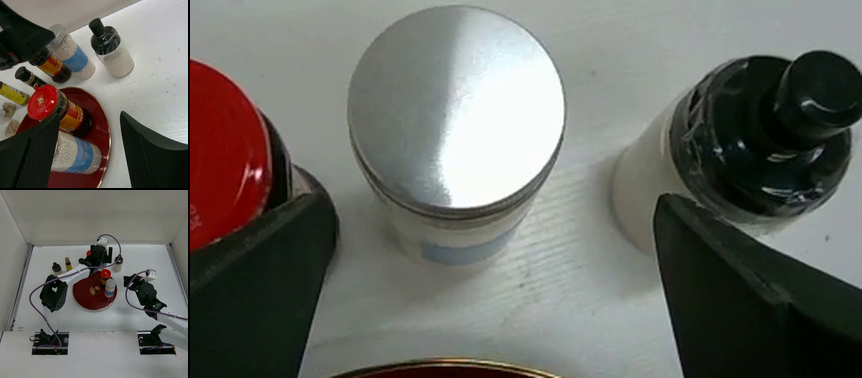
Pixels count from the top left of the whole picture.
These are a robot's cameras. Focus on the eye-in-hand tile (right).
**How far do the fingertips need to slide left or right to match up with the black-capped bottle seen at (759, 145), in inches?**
3.3 in right

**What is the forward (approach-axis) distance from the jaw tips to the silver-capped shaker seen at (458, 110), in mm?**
~31 mm

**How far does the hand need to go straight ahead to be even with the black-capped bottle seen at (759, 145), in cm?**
~4.9 cm

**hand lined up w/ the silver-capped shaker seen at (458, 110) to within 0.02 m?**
yes

